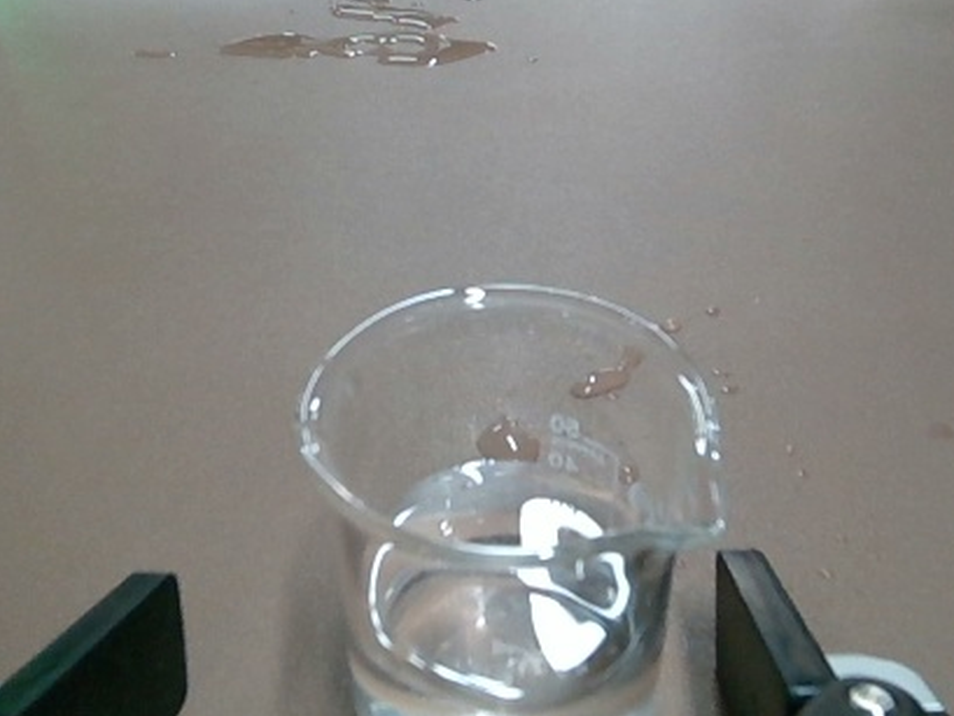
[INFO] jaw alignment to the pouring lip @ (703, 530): right: 4.8 cm, up: 0.2 cm
